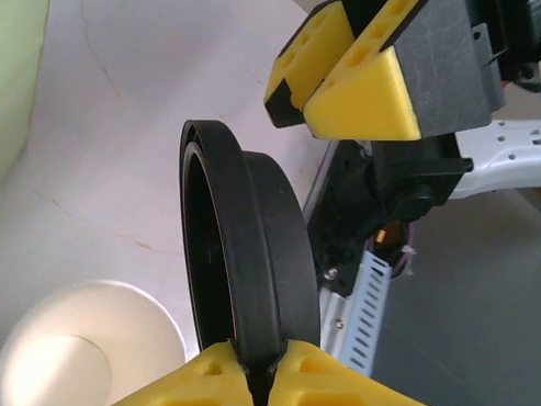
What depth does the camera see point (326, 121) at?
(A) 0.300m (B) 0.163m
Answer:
(B) 0.163m
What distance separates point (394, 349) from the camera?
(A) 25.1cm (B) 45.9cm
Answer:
(B) 45.9cm
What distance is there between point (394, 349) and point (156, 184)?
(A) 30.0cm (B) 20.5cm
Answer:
(A) 30.0cm
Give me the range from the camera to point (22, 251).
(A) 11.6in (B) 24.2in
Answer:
(A) 11.6in
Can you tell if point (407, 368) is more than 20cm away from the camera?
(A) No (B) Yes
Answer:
(B) Yes
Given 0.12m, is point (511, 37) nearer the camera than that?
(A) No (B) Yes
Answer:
(A) No
